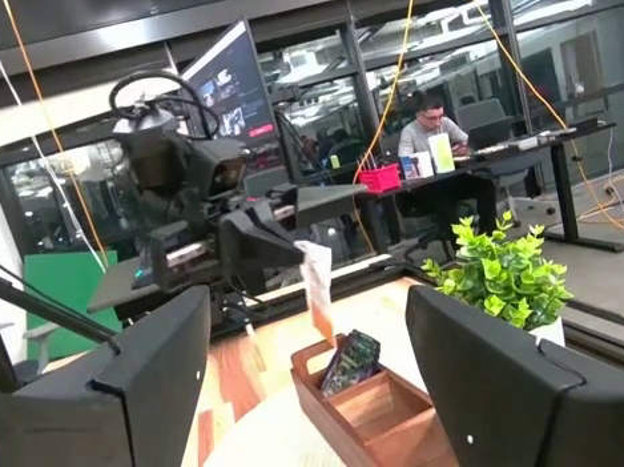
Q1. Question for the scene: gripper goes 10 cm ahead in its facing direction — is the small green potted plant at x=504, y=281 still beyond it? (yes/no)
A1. Yes.

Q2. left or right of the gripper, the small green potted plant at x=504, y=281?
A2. right

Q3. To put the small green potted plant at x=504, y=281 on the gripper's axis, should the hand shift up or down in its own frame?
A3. Down.

